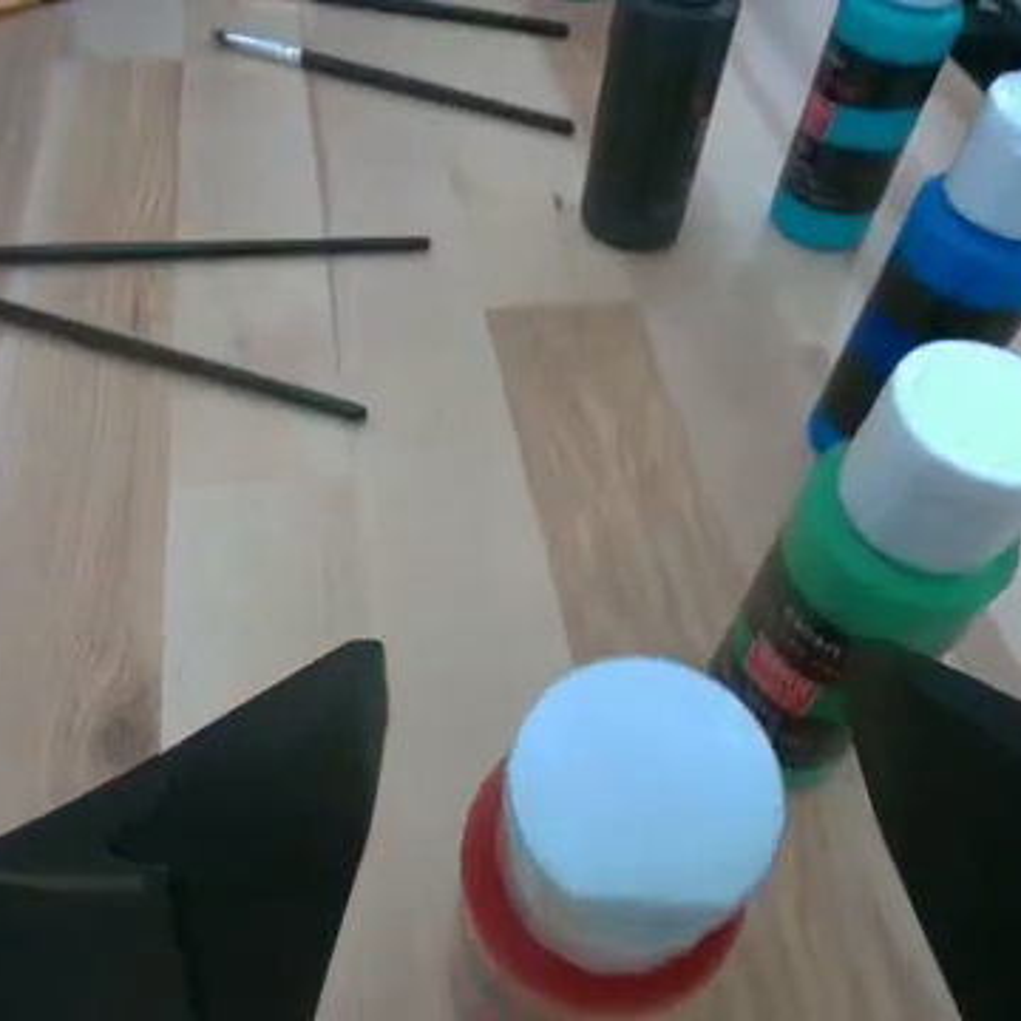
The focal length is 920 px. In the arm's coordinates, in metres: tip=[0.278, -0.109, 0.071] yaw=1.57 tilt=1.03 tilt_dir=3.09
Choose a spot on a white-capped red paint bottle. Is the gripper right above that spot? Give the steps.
White-capped red paint bottle: at (616, 835)
Going straight down, the gripper lands at: (569, 900)
Error right in the image: about -0.005 m (measured in the arm's xy plane; from this camera angle, the point appears right of the landing spot)
Error up in the image: about -0.023 m (measured in the arm's xy plane; from this camera angle, the point appears above the landing spot)
Image right, in the arm's axes = (cos(yaw), sin(yaw)) = (cos(1.57), sin(1.57)) = (0.001, 1.000)
Image up, in the arm's axes = (-sin(yaw), cos(yaw)) = (-1.000, 0.001)
Move = error right * image right + error up * image up = -0.005 * (0.001, 1.000) + (-0.023) * (-1.000, 0.001) = (0.023, -0.005) m
New position = tip + move = (0.278, -0.109) + (0.023, -0.005) = (0.301, -0.114) m
Distance to move = sqrt(0.023^2 + (-0.005)^2) = 0.024 m
Lined up (within 0.02 m)? 0.024 >= 0.02, so no
